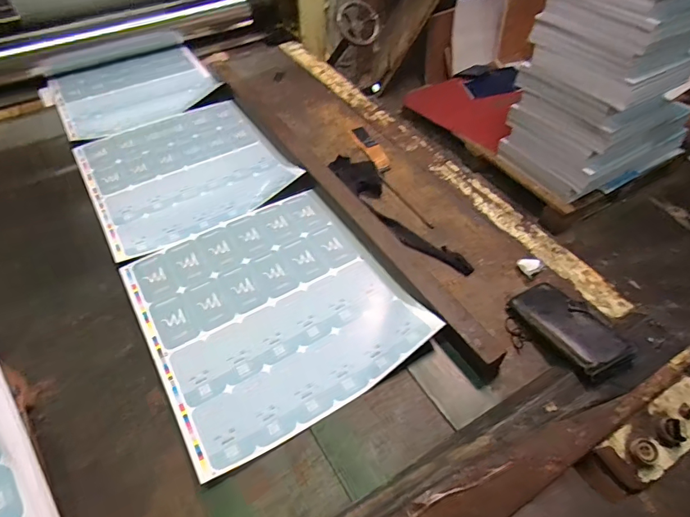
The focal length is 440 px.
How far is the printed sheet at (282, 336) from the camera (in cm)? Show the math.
Edges: (180, 433), (444, 324)
Real size ≈ 43.1 cm
Size in pixels = √((444 - 180)² + (433 - 324)²) = 286 px
Distance from the camera = focal length · real size / size in pixels = 440 · 43.1 / 286 = 66.3 cm
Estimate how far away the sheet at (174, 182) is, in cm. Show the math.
Edges: (109, 245), (304, 170)
Real size ≈ 42.1 cm
Size in pixels = √((304 - 109)² + (245 - 170)²) = 209 px
Distance from the camera = focal length · real size / size in pixels = 440 · 42.1 / 209 = 88.6 cm
